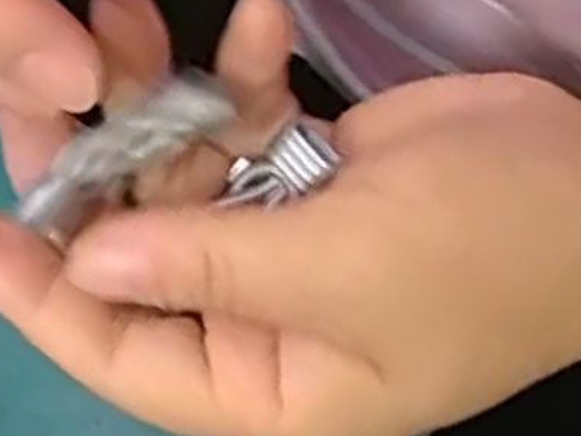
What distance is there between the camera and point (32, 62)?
172mm

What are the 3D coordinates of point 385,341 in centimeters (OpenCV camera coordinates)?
(1.5, 2.0, 18.7)

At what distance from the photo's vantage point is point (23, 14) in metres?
0.168

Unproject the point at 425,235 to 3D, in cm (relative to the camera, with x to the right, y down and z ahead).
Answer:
(2.2, 0.3, 18.7)

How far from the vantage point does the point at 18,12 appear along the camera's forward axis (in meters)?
0.168

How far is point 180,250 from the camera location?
194 millimetres

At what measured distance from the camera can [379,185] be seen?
0.632ft

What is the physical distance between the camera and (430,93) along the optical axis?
0.229m

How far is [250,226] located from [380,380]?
35 mm

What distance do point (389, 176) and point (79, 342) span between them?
0.065 metres

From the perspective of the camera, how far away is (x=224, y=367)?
0.200 m

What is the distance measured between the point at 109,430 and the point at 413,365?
0.088 m

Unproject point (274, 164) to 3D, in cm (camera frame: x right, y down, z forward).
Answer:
(-0.3, -1.1, 21.7)

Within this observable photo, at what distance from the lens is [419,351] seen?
7.34 inches

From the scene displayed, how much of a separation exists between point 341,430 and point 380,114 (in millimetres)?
68

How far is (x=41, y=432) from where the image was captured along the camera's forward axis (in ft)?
0.804

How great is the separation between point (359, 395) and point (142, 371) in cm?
3.9
